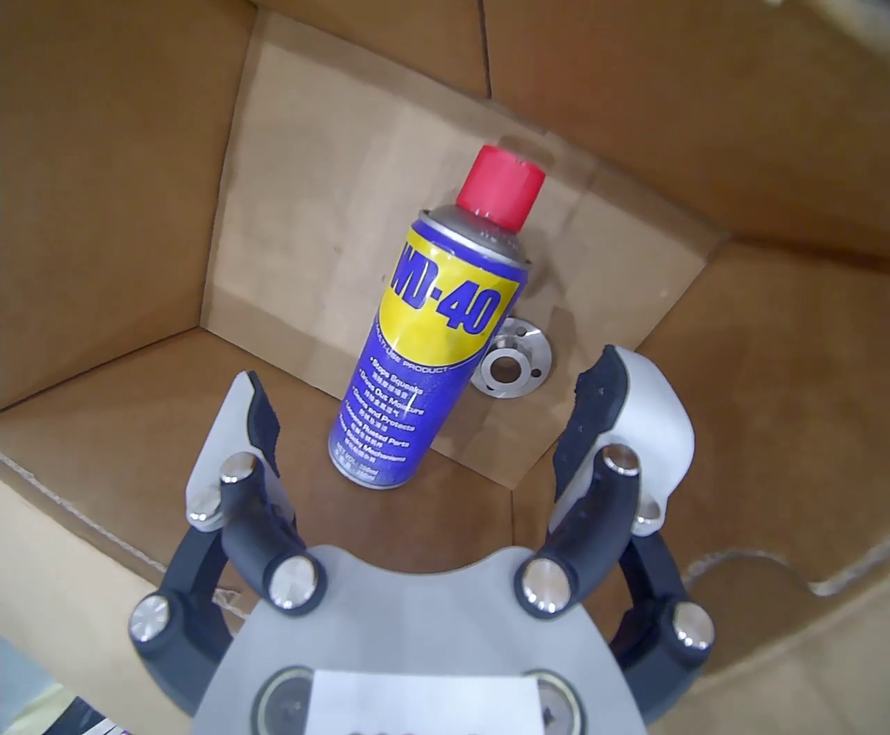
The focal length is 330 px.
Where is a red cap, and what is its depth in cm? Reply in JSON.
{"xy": [501, 184], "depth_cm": 14.3}
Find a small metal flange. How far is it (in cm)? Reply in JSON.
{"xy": [515, 362], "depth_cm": 20.4}
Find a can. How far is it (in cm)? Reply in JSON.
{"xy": [432, 334], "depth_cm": 15.6}
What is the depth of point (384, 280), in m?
0.22
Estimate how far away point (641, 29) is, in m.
0.06
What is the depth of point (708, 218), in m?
0.15
